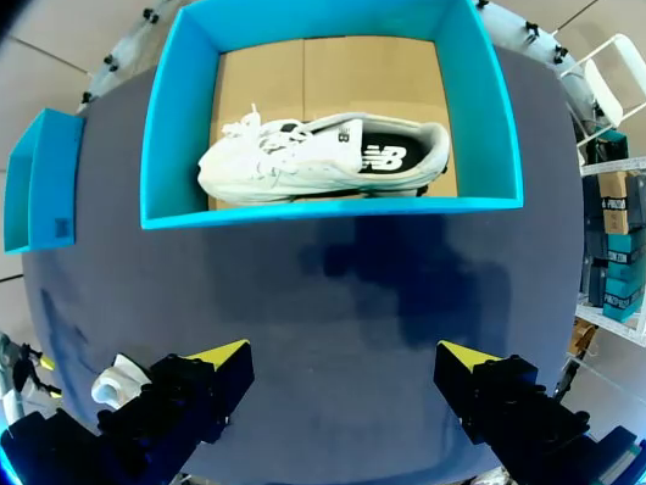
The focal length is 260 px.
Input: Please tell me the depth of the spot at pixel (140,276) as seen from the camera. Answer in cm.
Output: It's 36.8cm away.
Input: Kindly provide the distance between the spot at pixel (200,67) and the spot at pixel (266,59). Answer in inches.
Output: Roughly 4.1in in a straight line.
